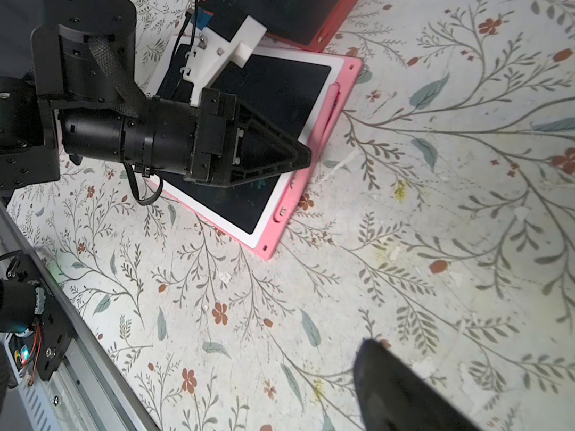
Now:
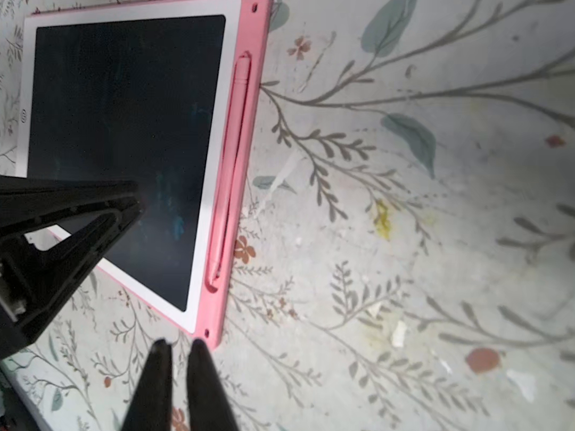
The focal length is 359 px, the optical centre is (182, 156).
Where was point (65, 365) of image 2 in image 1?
[122, 277]
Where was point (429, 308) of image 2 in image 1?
[416, 239]
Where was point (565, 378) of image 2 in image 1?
[478, 274]
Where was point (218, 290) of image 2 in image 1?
[280, 222]
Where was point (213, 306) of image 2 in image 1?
[274, 231]
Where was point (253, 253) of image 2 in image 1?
[311, 204]
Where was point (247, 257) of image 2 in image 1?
[307, 206]
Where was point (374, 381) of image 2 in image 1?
[373, 279]
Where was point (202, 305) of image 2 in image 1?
[266, 230]
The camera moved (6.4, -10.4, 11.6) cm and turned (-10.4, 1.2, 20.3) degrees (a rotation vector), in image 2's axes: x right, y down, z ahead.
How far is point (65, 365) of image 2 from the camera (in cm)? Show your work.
Same point in image 1: (122, 277)
Lens distortion: small, but non-square pixels can throw off triangulation
Estimated depth ≈ 32.7 cm
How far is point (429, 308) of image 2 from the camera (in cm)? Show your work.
Same point in image 1: (416, 239)
Lens distortion: small, but non-square pixels can throw off triangulation
Estimated depth ≈ 13.7 cm
